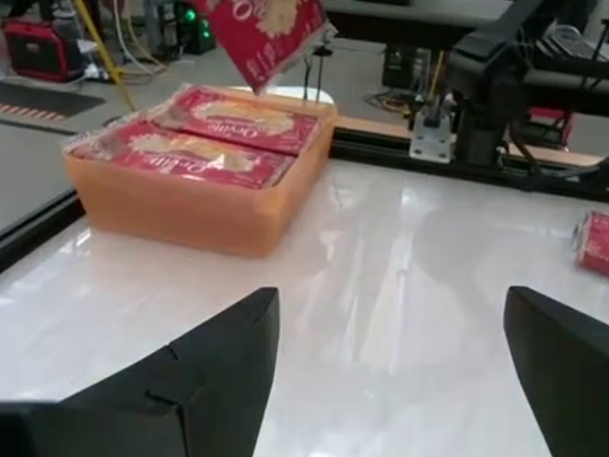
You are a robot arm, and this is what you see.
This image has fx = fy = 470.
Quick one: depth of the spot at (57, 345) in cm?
The camera is separated from the spot at (57, 345) by 31.0 cm.
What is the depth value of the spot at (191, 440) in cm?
The depth of the spot at (191, 440) is 6.4 cm.
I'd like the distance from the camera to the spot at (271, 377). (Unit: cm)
The camera sees the spot at (271, 377) at a depth of 10.0 cm.
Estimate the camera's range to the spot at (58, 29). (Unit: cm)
Measured from the camera, the spot at (58, 29) is 354.4 cm away.
